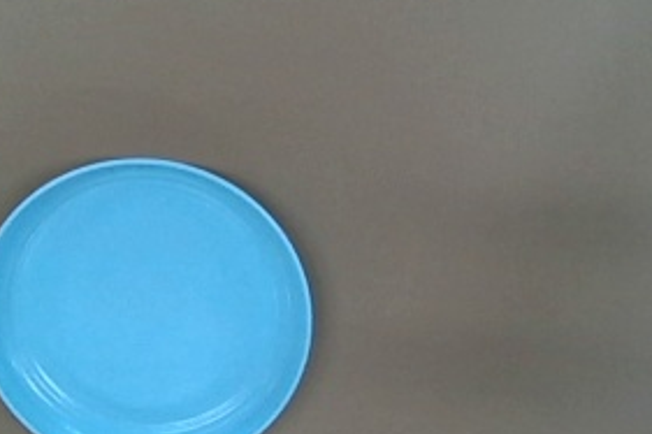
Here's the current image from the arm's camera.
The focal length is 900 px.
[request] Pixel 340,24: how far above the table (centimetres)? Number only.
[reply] 0.0
